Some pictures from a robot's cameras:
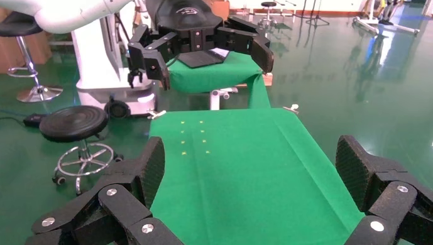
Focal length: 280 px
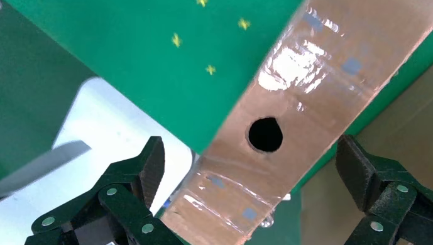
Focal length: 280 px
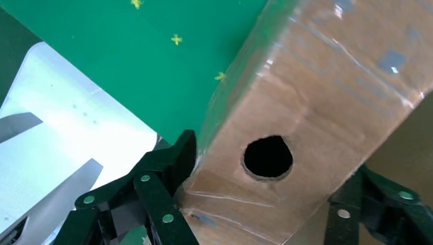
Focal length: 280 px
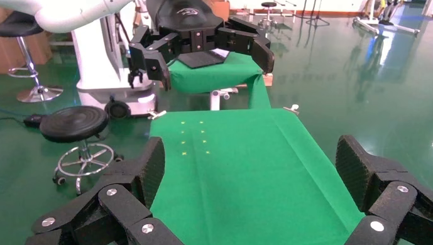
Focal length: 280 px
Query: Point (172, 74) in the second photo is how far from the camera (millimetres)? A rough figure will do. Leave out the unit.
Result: 367
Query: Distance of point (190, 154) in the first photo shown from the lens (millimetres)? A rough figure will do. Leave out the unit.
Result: 802
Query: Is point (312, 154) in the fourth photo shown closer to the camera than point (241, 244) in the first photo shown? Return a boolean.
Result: False
